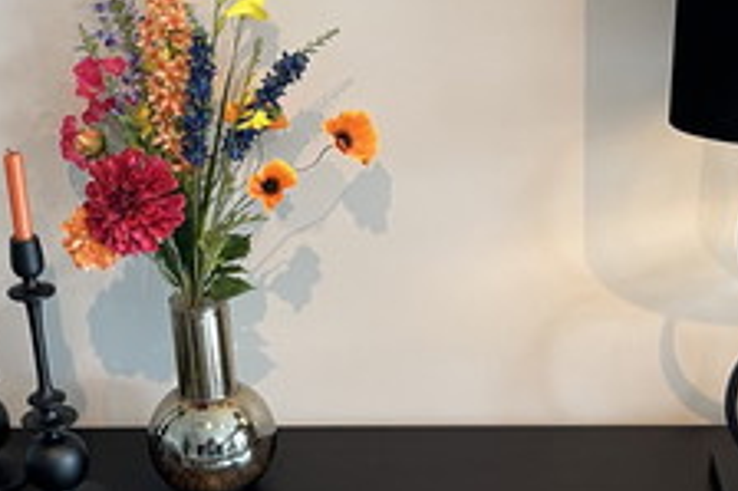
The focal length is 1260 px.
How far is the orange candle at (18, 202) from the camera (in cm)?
149.0
